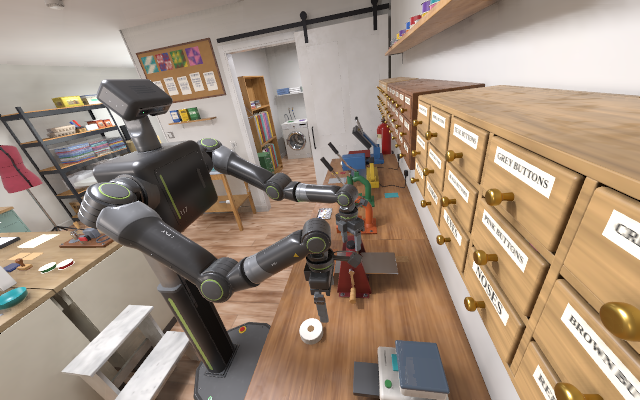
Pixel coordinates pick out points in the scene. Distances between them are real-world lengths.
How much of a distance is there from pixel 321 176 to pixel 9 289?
2590 mm

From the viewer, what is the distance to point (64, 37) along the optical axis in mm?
2656

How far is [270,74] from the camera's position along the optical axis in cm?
549.9

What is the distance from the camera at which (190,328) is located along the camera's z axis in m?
1.123

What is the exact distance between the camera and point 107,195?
57.4 centimetres

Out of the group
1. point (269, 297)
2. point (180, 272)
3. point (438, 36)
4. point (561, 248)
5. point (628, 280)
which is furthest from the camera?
point (269, 297)

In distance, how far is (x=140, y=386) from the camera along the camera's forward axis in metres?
1.318

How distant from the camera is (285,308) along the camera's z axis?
92.9 centimetres

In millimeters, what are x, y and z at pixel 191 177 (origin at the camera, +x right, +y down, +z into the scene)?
(-459, -80, 843)

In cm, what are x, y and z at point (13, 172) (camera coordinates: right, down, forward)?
(-407.8, -36.6, 314.0)

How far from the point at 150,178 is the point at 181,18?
2.819 m

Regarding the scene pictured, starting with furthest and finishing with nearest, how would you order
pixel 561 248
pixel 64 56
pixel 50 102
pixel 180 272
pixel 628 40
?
1. pixel 50 102
2. pixel 64 56
3. pixel 180 272
4. pixel 628 40
5. pixel 561 248

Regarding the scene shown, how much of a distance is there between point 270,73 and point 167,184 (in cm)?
560.1

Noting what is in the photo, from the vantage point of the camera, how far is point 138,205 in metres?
0.605

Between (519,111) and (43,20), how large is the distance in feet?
11.917

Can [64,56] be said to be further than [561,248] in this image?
Yes

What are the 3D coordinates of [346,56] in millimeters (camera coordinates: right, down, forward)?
(270, -1462, 2405)

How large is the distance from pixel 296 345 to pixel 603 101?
887 millimetres

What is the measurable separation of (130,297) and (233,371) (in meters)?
0.906

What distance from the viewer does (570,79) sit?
13.02 inches

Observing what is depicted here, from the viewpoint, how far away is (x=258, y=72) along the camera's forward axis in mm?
4902

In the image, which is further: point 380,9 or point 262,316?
point 380,9

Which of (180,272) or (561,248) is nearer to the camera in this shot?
(561,248)
